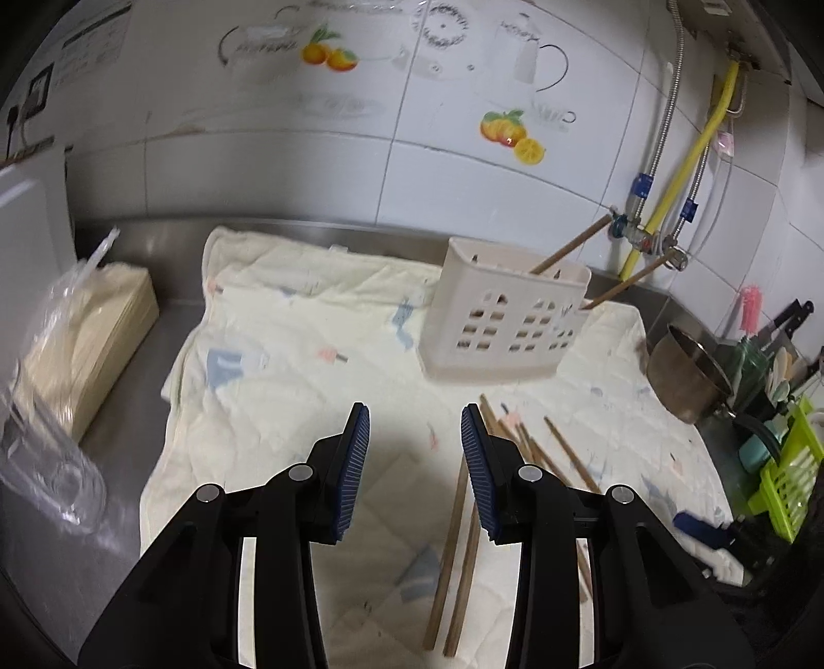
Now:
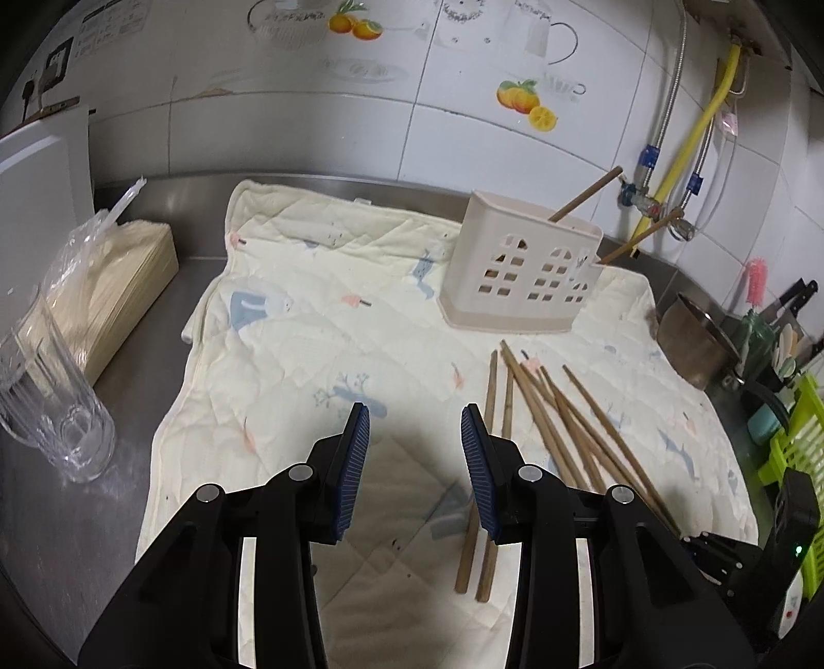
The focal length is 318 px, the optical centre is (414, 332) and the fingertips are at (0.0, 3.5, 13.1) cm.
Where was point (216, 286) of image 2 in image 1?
[193, 341]
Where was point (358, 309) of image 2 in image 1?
[334, 365]
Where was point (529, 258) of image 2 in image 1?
[509, 312]
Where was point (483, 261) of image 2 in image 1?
[461, 317]
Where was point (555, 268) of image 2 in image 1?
[538, 320]
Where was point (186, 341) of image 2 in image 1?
[165, 401]
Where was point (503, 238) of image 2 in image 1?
[482, 294]
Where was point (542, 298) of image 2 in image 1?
[523, 349]
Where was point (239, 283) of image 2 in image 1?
[216, 338]
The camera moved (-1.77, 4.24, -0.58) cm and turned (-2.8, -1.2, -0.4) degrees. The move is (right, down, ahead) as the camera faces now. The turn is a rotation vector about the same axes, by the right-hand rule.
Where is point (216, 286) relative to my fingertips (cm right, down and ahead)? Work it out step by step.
Match in image 1: (193, 341)
Lens distortion: too large to triangulate
Depth ≈ 28.1 cm
Right of the camera ≈ -20.7 cm
Down from the camera ≈ -4.8 cm
From the fingertips = (right, down, depth) − fingertips = (-20.7, -4.8, 28.1) − (0.0, 3.5, 13.1) = (-20.7, -8.3, 15.0) cm
Would the fingertips close on that exact spot? no
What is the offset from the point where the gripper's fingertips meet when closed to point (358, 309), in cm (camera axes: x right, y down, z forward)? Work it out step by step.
Match in image 1: (334, 365)
Lens distortion: small
Without the rotation = (334, 365) rotated by (2.8, 1.2, 0.4) degrees = (341, 349)
Disparity in y = 349 − 309 = 40 px
Pixels from centre = 349 − 332 = 17 px
Depth = (focal length × move down − pixels from centre × move ahead) ÷ disparity = (318 × 4.24 − 17 × (-0.58)) ÷ 40 = (1348.32 − (-9.86)) ÷ 40 = 1358.18 ÷ 40 = 34.0 cm
Right of the camera ≈ -6.1 cm
Down from the camera ≈ -2.6 cm
From the fingertips = (right, down, depth) − fingertips = (-6.1, -2.6, 34.0) − (0.0, 3.5, 13.1) = (-6.1, -6.1, 20.9) cm
Would the fingertips close on that exact spot? no
